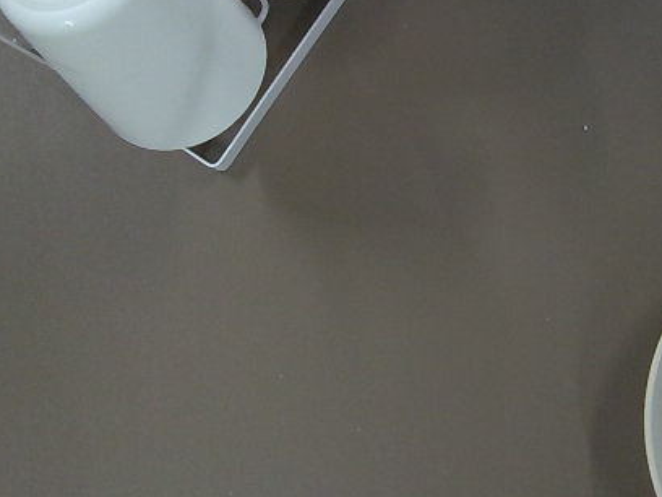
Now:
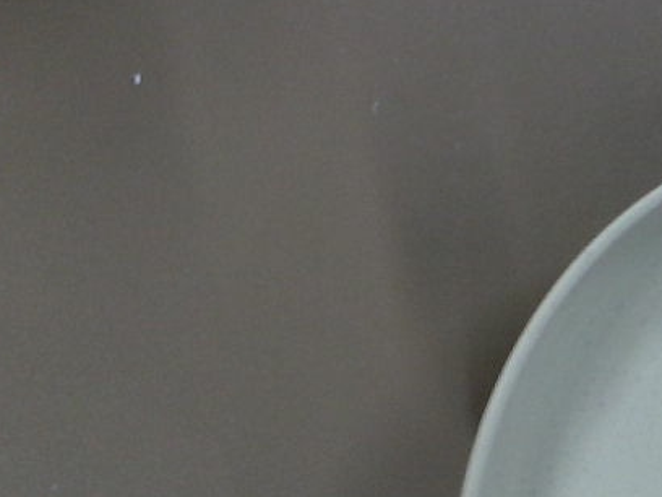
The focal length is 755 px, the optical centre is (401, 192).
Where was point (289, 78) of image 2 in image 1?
[661, 126]
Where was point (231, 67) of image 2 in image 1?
[631, 120]
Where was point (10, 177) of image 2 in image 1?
[524, 172]
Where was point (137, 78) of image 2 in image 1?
[584, 125]
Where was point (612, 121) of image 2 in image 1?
out of view
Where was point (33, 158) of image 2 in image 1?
[534, 163]
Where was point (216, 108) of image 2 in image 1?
[623, 141]
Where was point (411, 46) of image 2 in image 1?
out of view
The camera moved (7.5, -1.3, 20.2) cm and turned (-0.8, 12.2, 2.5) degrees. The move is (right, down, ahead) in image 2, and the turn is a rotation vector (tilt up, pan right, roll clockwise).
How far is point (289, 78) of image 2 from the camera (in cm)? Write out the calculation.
In image 1: (661, 126)
Lens distortion: small
With the camera's turn undone = (661, 126) rotated by (0.8, -12.2, -2.5) degrees = (488, 111)
Disparity in x = 488 - 289 = 199 px
Pixels from centre = 488 - 401 = 87 px
Depth = (focal length * move right - pixels from centre * move ahead) / disparity = (755 * 7.5 - 87 * 20.2) / 199 = (5662.5 - 1757.4) / 199 = 3905.1 / 199 = 19.6 cm
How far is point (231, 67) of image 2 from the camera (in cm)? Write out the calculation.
In image 1: (631, 120)
Lens distortion: small
With the camera's turn undone = (631, 120) rotated by (0.8, -12.2, -2.5) degrees = (460, 106)
Disparity in x = 460 - 231 = 229 px
Pixels from centre = 460 - 401 = 59 px
Depth = (focal length * move right - pixels from centre * move ahead) / disparity = (755 * 7.5 - 59 * 20.2) / 229 = (5662.5 - 1191.8) / 229 = 4470.7 / 229 = 19.5 cm
